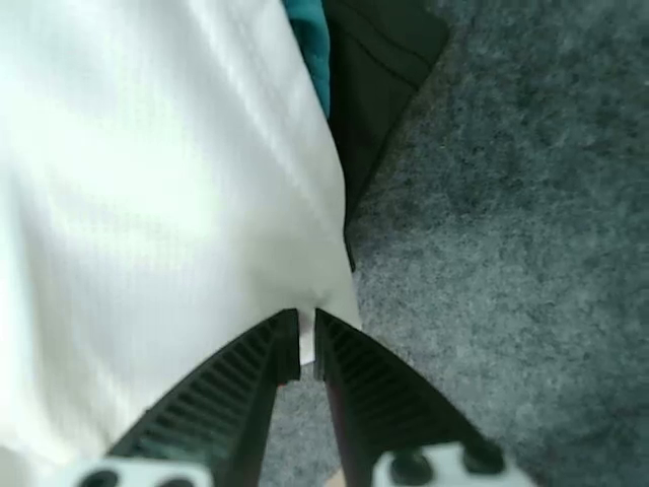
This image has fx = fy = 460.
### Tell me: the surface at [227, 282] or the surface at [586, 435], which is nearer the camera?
The surface at [227, 282] is the nearer one.

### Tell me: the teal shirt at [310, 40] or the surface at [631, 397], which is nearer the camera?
The teal shirt at [310, 40] is the nearer one.

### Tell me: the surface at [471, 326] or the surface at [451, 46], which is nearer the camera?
The surface at [451, 46] is the nearer one.

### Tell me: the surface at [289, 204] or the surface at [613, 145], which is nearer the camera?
The surface at [289, 204] is the nearer one.

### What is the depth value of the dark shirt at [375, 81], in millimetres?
Roughly 128 mm from the viewpoint.

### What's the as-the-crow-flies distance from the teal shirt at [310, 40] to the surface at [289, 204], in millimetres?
Just about 41 mm.

